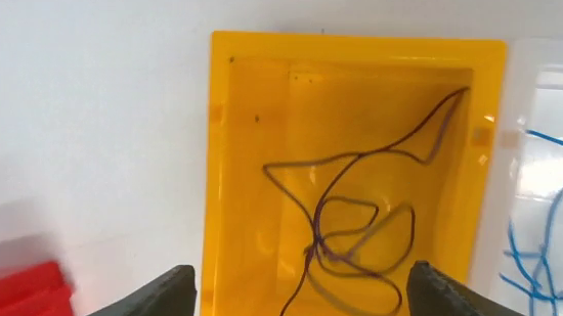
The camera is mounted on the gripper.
**Do you need to move left to be aligned with the yellow bin near (352, 41)? Answer yes or no.**
no

**how far in front of the tool tip is the yellow bin near (352, 41), along the approach
Use cm. Just the number.**
8.4

